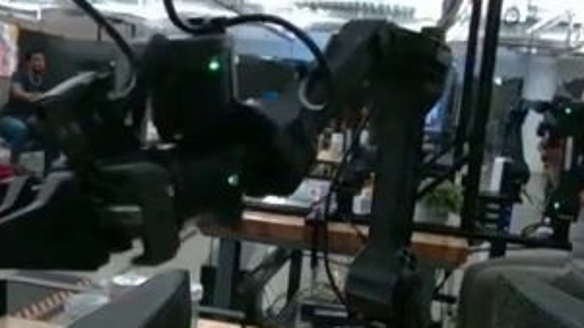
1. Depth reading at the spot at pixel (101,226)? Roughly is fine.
366 mm
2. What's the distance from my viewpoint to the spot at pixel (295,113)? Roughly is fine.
440 mm
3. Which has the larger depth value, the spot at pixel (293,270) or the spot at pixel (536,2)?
the spot at pixel (536,2)
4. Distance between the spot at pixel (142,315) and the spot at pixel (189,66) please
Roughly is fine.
320 mm
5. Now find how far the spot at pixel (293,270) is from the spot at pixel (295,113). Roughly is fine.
2150 mm
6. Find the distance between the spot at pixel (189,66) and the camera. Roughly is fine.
392 mm
